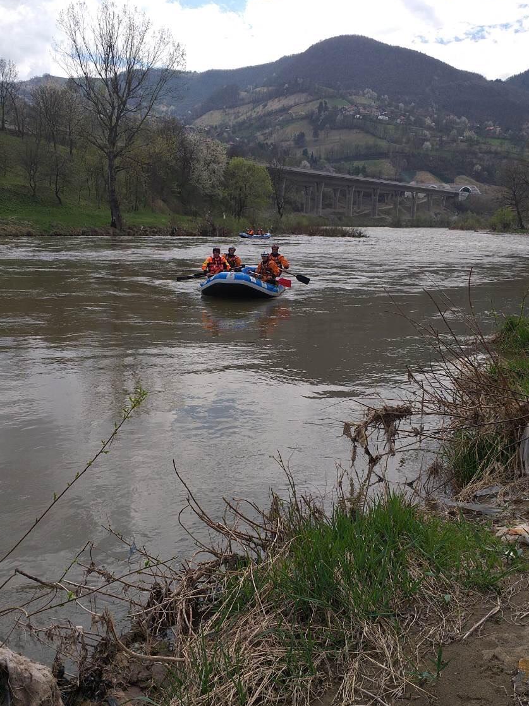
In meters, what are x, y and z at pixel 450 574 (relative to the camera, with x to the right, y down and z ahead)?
(0.89, 1.05, 2.95)

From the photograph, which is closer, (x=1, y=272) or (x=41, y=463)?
(x=41, y=463)

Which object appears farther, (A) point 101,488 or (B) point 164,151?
(B) point 164,151

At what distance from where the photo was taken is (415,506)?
11.7ft

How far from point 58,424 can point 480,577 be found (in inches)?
178

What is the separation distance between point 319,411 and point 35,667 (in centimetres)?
482

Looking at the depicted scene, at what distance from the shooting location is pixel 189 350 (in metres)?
10.0

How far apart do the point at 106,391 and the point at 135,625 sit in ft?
15.5

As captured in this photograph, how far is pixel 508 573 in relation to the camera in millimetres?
2916

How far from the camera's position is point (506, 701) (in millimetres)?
2202

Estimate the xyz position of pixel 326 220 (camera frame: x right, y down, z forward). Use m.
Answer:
(7.35, -15.73, 73.85)

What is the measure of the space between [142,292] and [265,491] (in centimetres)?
1265

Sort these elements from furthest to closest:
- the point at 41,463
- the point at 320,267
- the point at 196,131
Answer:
the point at 196,131 > the point at 320,267 > the point at 41,463

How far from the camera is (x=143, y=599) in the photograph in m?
3.36

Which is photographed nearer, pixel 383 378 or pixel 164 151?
pixel 383 378

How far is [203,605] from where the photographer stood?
3.06 meters

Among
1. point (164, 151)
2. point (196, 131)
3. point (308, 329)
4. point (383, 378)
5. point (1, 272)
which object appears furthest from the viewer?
point (196, 131)

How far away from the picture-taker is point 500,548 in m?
3.19

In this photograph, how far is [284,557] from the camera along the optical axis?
3.01 meters

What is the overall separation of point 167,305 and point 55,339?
4417 millimetres

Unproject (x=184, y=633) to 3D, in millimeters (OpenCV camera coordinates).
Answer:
(-376, 1313, 2883)

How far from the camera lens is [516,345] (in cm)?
866

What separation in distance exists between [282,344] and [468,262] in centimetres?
2113
